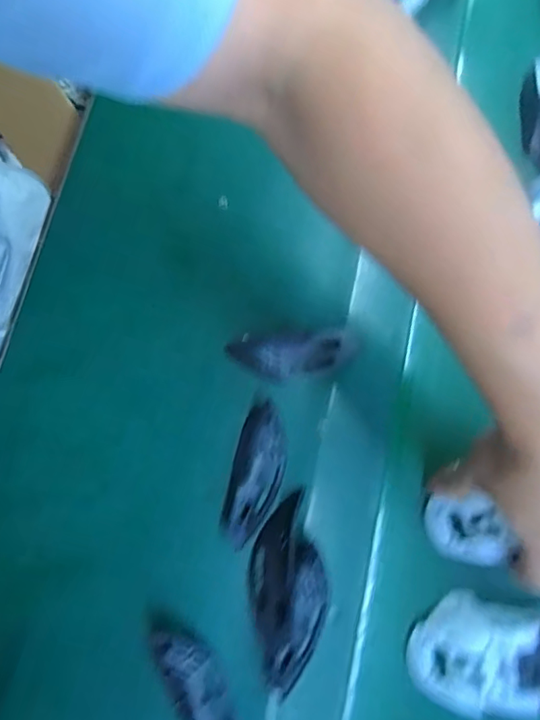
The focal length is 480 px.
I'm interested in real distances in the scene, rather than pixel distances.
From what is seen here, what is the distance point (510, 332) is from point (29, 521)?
0.33m

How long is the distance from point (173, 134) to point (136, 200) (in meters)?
0.06

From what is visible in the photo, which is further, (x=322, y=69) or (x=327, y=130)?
(x=327, y=130)

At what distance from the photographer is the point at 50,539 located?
349mm

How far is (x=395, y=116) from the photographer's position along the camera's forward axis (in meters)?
0.18

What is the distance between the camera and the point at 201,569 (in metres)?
0.35

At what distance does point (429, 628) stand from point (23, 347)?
355mm

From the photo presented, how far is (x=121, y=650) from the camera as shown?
0.34 m

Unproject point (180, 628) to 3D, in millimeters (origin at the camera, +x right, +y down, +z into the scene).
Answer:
(-62, 177, 346)

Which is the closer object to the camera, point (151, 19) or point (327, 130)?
point (151, 19)

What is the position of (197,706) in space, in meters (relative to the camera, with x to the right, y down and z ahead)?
(-0.049, 0.223, 0.344)

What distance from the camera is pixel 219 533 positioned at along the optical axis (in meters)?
0.36

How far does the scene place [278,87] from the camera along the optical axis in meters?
0.19

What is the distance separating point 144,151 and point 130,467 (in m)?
0.24

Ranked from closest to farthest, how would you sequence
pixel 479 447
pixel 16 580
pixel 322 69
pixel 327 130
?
1. pixel 322 69
2. pixel 327 130
3. pixel 479 447
4. pixel 16 580

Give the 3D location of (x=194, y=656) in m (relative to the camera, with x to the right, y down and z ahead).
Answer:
(-0.053, 0.194, 0.347)

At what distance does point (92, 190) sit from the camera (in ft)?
1.19

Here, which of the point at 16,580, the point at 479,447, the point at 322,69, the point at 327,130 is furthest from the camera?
the point at 16,580

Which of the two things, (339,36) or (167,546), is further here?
(167,546)

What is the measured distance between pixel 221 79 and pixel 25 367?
0.26 m

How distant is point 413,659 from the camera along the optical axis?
0.38 meters

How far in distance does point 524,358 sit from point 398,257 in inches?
2.83

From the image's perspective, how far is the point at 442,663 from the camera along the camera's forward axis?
0.37 m
